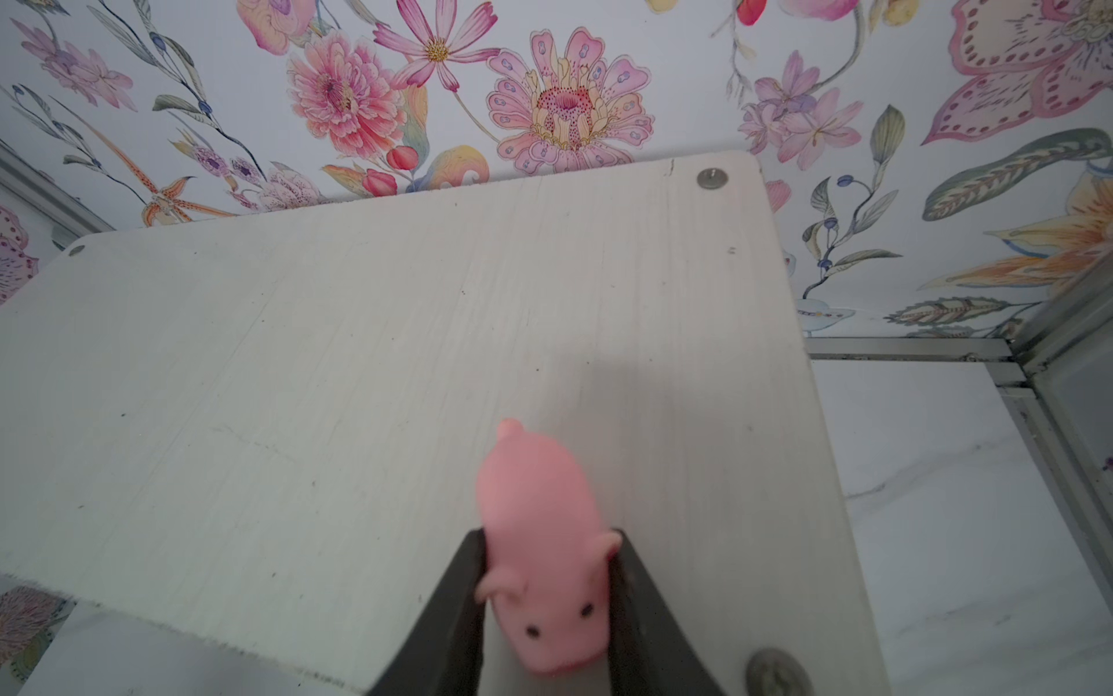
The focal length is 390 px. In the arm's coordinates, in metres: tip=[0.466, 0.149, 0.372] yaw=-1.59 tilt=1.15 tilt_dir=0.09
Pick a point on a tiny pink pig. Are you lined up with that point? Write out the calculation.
Tiny pink pig: at (540, 512)
Spot straight below the gripper: (546, 555)
Error right in the picture ≈ 0.002 m
Error up in the picture ≈ 0.006 m
Picture right, in the arm's axes = (cos(yaw), sin(yaw)) = (cos(-1.59), sin(-1.59)) = (-0.019, -1.000)
Picture up, in the arm's axes = (-sin(yaw), cos(yaw)) = (1.000, -0.019)
Move = error right × picture right + error up × picture up = 0.002 × (-0.019, -1.000) + 0.006 × (1.000, -0.019) = (0.006, -0.002) m
Target = tip + move = (0.466, 0.149) + (0.006, -0.002) = (0.472, 0.147) m
Length of the move = √(0.006² + (-0.002)²) = 0.006 m
Lined up (within 0.02 m)? 0.006 < 0.02, so yes
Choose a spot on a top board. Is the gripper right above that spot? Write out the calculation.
Top board: at (362, 391)
Spot straight below the gripper: (546, 555)
Error right in the picture ≈ -0.077 m
Error up in the picture ≈ 0.059 m
Picture right, in the arm's axes = (cos(yaw), sin(yaw)) = (cos(-1.59), sin(-1.59)) = (-0.019, -1.000)
Picture up, in the arm's axes = (-sin(yaw), cos(yaw)) = (1.000, -0.019)
Move = error right × picture right + error up × picture up = -0.077 × (-0.019, -1.000) + 0.059 × (1.000, -0.019) = (0.060, 0.076) m
Target = tip + move = (0.466, 0.149) + (0.060, 0.076) = (0.526, 0.225) m
Length of the move = √(0.060² + 0.076²) = 0.097 m
Lined up (within 0.02 m)? 0.097 ≥ 0.02, so no
